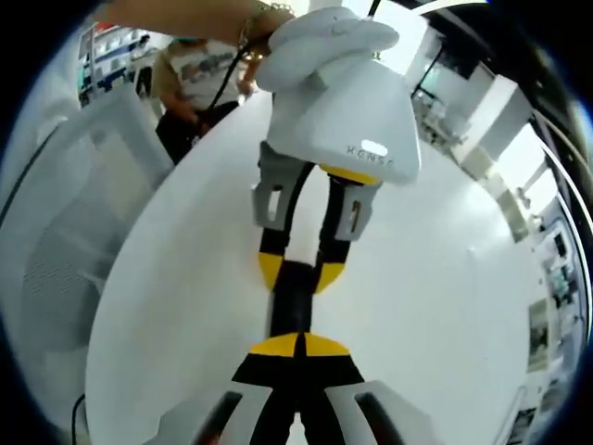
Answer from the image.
How much distance separates the camera from the spot at pixel [319, 325]?
(A) 0.101 m
(B) 0.343 m
(C) 0.186 m
(D) 0.633 m
(C)
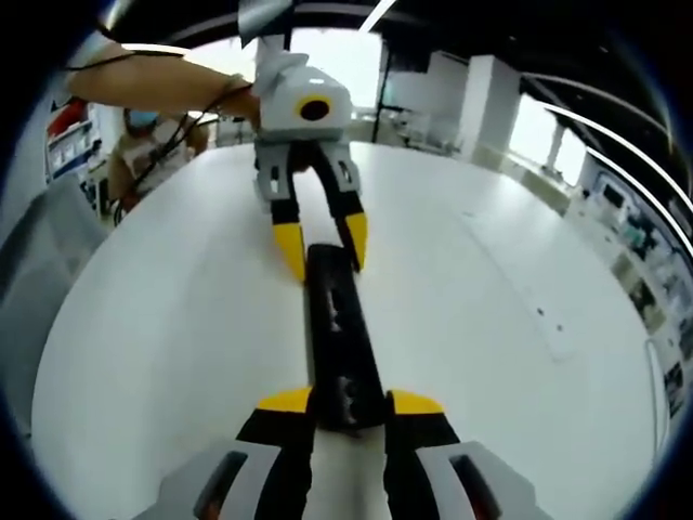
How much distance separates the camera from the spot at pixel [528, 199]?
(A) 1.026 m
(B) 0.546 m
(C) 0.291 m
(B)
